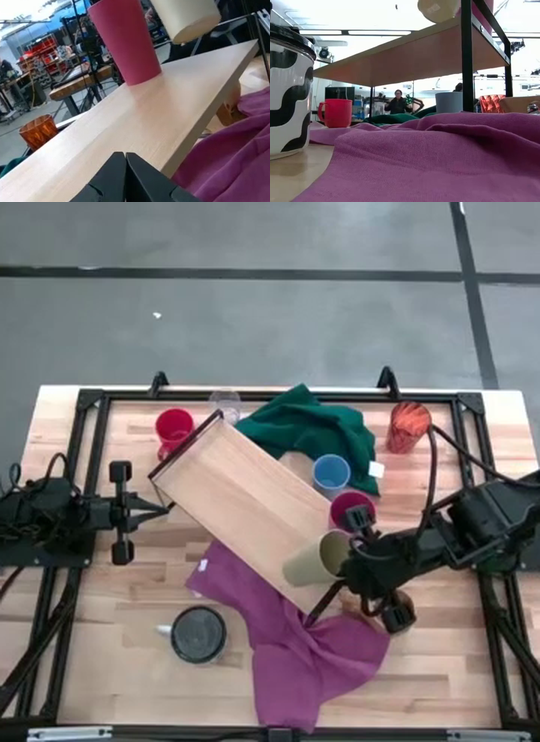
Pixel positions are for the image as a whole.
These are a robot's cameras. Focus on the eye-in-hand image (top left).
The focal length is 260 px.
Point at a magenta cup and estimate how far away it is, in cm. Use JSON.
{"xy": [126, 34], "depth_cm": 37.5}
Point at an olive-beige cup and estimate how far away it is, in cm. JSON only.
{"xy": [179, 3], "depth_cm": 29.9}
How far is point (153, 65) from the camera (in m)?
0.393
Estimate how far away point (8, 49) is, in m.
5.096
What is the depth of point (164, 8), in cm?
31.1
